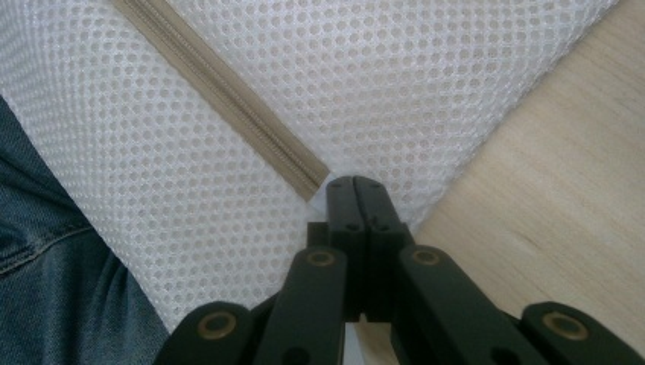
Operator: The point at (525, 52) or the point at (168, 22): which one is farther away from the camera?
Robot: The point at (168, 22).
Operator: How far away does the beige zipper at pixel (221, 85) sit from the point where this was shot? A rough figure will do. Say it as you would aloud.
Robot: Twelve centimetres.
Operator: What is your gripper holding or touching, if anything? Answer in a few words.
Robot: The end of a zipper
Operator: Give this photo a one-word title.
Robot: Mesh
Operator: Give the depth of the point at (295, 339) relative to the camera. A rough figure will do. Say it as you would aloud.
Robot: Five centimetres.
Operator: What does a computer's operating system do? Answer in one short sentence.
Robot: It manages the computer's hardware and lets programs run on it.
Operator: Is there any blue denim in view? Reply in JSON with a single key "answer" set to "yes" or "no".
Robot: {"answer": "yes"}
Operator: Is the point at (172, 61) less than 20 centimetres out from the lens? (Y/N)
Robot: Y.
